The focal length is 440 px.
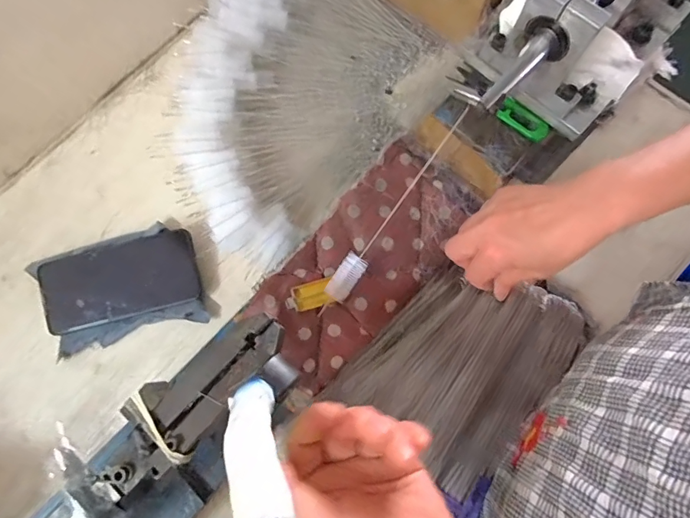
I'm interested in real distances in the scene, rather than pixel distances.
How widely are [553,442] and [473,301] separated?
0.174 metres

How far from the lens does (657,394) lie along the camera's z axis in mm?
234

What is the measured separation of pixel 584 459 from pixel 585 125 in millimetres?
308

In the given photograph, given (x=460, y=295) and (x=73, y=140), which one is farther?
(x=73, y=140)

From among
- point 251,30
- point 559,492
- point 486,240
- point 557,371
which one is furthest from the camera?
point 251,30

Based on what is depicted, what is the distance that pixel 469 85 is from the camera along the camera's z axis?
0.466m

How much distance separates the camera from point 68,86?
474 mm

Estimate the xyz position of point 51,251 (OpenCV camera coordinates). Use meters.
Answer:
(-0.323, -0.009, 0.482)

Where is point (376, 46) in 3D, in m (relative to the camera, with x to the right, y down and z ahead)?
(0.037, -0.250, 0.514)

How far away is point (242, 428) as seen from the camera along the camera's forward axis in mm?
237

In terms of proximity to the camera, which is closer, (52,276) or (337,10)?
(52,276)

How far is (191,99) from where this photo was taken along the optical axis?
447mm

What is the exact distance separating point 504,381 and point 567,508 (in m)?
0.191

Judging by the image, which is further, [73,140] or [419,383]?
[73,140]

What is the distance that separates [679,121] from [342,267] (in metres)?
0.419

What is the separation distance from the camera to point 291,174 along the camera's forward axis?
0.469 m

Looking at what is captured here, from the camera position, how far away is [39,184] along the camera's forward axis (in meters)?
0.507

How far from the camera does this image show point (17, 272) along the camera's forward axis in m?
0.476

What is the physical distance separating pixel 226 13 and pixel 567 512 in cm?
53.9

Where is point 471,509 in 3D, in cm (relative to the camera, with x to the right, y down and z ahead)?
(11.3, 22.4, 39.2)

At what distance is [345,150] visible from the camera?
1.597 feet

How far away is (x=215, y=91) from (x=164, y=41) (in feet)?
0.445

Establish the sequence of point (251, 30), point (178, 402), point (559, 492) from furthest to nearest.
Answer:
point (251, 30) > point (178, 402) > point (559, 492)
